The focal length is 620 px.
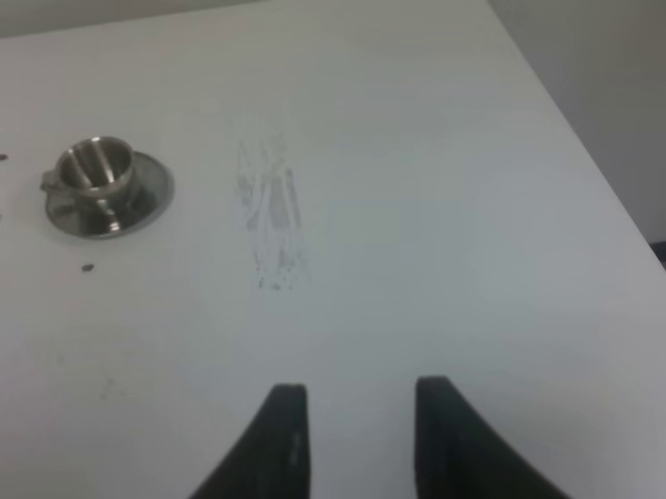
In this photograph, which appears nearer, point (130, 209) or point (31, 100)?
point (130, 209)

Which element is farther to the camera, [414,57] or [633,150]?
[633,150]

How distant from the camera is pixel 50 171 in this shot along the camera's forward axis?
0.519 m

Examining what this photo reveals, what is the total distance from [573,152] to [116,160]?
1.180 ft

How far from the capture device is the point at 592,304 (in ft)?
1.362

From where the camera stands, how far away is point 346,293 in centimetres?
42.6

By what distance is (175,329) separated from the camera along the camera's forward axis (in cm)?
41.2

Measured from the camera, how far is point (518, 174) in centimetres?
49.7

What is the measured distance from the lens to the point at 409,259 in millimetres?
444

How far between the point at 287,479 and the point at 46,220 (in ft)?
1.467

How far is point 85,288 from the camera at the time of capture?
0.436 m

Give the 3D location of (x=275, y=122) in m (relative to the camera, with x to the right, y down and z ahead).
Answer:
(-0.049, -0.115, 0.548)

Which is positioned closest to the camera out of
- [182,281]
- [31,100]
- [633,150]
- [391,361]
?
[391,361]

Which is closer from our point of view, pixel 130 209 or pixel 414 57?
pixel 130 209

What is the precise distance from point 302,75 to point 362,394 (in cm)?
33.4

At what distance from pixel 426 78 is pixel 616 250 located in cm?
23.8

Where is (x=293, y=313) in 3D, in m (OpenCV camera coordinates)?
(-0.025, 0.040, 0.417)

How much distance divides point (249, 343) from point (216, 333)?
0.023 m

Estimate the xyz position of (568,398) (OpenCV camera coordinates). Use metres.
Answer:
(0.140, 0.085, 0.373)

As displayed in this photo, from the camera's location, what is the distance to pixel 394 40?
0.623m

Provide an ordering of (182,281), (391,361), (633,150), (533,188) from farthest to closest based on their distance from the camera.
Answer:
(633,150) → (533,188) → (182,281) → (391,361)

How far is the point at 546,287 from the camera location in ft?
1.394

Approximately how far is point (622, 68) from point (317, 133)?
1.505ft
